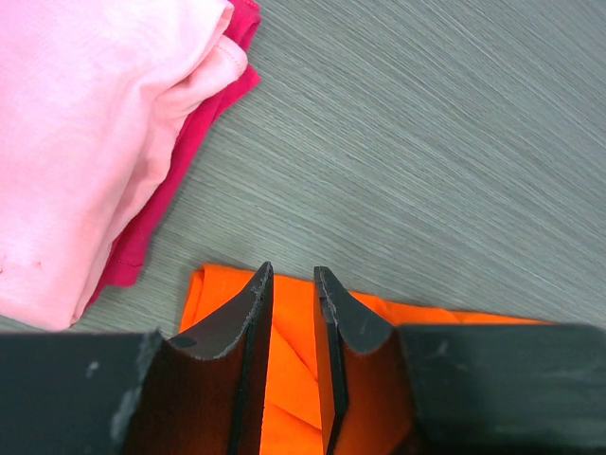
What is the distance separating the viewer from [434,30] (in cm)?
31.0

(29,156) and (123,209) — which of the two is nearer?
(29,156)

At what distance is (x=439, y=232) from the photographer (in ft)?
0.99

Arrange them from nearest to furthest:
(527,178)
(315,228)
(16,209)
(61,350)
(61,350) < (16,209) < (315,228) < (527,178)

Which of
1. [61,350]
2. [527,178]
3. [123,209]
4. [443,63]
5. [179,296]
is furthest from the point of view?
[527,178]

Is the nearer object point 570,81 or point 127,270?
point 127,270

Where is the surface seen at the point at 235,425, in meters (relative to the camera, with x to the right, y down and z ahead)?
(-0.012, 0.034, 0.064)

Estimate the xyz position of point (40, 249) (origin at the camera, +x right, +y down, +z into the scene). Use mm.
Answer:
(-119, 9, 167)

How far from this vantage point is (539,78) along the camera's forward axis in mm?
350

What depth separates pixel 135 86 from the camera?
0.18 m

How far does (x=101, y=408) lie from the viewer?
30mm

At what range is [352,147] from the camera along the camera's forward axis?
0.28 metres

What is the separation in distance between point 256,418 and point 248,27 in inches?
8.78

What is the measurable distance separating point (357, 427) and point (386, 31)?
307 mm

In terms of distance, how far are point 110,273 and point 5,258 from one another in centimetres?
5.1

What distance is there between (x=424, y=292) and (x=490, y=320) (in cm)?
6.8

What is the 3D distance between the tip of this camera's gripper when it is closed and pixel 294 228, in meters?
0.11

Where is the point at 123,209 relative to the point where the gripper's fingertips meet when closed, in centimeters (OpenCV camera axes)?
(-9.1, -2.9, 4.5)

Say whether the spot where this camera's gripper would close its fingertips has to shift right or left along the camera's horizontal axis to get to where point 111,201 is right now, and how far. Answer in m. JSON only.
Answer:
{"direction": "left", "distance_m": 0.091}

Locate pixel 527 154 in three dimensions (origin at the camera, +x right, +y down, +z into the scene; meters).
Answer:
(0.207, -0.070, 0.341)

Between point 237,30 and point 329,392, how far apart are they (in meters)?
0.22

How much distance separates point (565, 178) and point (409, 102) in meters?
0.19

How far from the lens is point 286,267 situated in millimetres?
258

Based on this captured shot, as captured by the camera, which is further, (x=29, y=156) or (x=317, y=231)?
(x=317, y=231)

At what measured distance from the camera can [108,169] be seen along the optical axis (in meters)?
0.18

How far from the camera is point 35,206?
0.548 feet

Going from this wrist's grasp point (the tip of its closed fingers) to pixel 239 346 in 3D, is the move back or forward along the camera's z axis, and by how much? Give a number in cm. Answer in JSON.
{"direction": "back", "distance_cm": 7.7}
